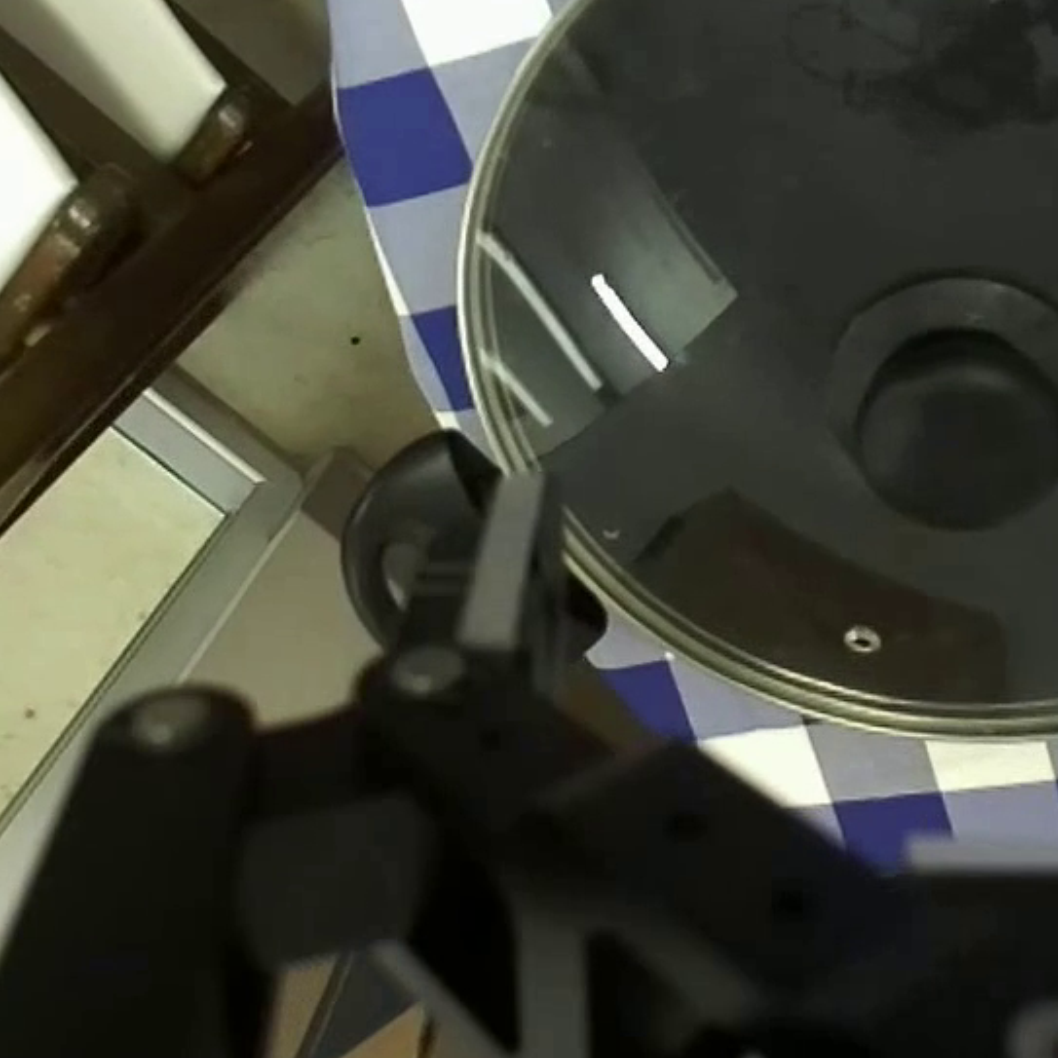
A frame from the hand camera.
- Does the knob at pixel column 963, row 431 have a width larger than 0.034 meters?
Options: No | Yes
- Yes
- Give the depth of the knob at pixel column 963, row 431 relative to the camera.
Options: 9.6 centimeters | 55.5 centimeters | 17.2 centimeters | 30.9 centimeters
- 30.9 centimeters
